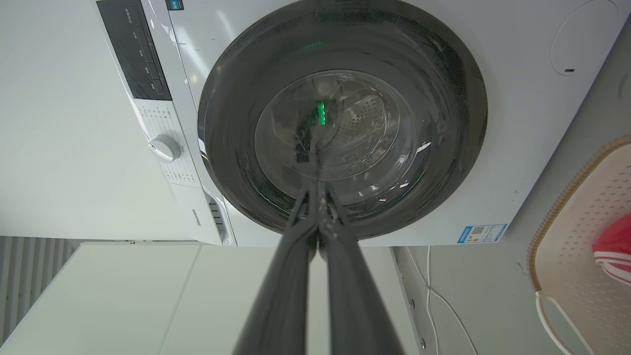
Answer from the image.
Input: Tell me how far into the scene point 473,306 sits, measured from the camera.
Output: About 78.8 centimeters
Input: Tell me how far into the scene point 449,184 sits, measured from the camera.
Output: About 47.4 centimeters
Input: Looking at this photo, is point 131,23 farther from the camera than point 197,182?
Output: No
Input: Does point 467,339 appear closer to the camera than point 187,77 in this picture?
Output: No
Input: Quick sanity check: point 149,36 more than 60 centimeters out from the camera?
Output: No
